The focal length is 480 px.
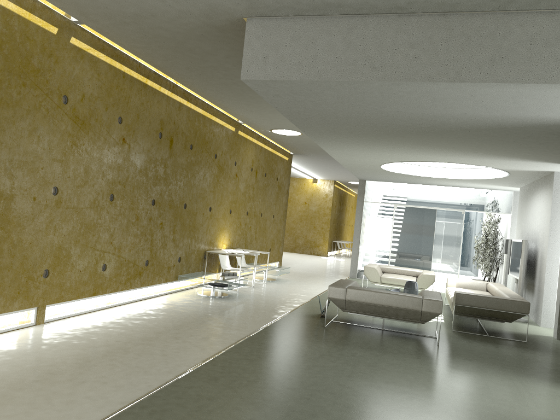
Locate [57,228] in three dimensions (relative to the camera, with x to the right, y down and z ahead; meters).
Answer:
(-2.45, 0.20, 5.35)

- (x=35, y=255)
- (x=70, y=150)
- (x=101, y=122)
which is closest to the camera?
(x=35, y=255)

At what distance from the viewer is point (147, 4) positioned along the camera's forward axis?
4629mm

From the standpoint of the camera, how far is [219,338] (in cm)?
540

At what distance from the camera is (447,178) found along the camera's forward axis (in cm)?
1104

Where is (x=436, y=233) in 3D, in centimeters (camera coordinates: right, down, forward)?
(409, 62, 1267)

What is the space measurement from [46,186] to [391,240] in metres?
9.60

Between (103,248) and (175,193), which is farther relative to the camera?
(175,193)

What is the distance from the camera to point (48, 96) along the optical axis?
16.6ft

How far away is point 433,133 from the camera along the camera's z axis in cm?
631

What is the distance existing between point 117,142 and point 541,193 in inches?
304

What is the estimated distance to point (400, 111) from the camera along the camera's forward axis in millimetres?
5335

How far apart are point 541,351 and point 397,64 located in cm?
452

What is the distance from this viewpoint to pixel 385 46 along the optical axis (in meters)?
4.32

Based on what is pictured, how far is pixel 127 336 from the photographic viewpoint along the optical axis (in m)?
5.13

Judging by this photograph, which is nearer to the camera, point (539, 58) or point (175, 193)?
point (539, 58)

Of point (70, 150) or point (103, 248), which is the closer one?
point (70, 150)

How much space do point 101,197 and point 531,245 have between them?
814 centimetres

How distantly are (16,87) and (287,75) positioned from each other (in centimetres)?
260

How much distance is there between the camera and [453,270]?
1251 cm

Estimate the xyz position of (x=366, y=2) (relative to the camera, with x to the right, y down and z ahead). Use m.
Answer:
(0.73, -1.77, 4.13)

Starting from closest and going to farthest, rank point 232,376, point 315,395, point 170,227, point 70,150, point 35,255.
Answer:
1. point 315,395
2. point 232,376
3. point 35,255
4. point 70,150
5. point 170,227

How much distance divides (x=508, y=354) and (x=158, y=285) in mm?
5044
